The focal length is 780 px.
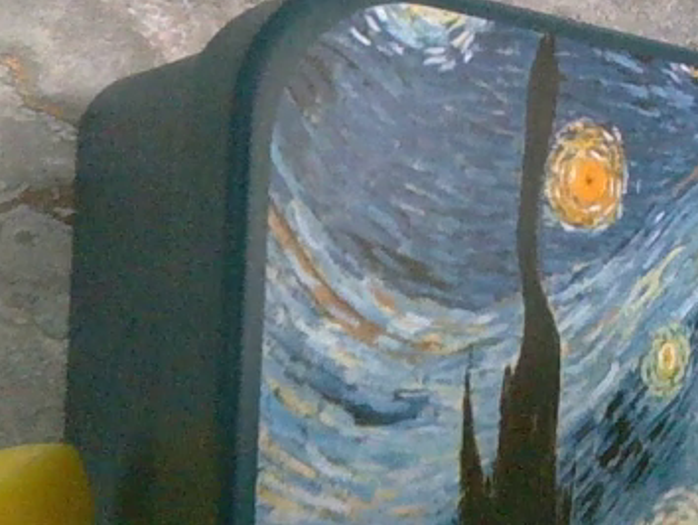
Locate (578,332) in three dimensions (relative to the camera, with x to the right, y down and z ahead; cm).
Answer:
(2.6, 0.8, 8.5)

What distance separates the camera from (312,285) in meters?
0.068

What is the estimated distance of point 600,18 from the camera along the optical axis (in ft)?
0.608

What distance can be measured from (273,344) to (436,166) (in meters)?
0.022

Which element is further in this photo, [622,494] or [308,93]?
[622,494]

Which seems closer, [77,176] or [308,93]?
[308,93]

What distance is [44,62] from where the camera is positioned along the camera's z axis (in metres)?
0.126

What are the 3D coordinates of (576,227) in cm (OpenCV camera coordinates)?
(2.5, -0.4, 8.3)

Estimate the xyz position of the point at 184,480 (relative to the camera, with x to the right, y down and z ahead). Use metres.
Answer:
(-0.015, 0.020, 0.076)

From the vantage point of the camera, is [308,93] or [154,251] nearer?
[308,93]

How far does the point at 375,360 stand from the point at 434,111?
0.024m

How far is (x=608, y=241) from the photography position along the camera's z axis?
0.085 m

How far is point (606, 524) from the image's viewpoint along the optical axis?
0.295 feet

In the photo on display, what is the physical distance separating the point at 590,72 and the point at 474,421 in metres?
0.039

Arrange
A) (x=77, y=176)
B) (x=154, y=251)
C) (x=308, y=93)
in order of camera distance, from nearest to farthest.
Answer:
1. (x=308, y=93)
2. (x=154, y=251)
3. (x=77, y=176)

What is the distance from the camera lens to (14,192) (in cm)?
12.6

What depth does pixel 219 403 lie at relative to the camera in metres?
0.068

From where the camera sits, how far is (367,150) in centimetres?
6.9

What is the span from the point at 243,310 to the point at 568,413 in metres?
0.040

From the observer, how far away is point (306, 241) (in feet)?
0.220

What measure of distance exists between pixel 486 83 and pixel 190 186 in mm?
30

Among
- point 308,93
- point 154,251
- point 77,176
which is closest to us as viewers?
point 308,93

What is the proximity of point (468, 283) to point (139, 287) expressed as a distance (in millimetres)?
39
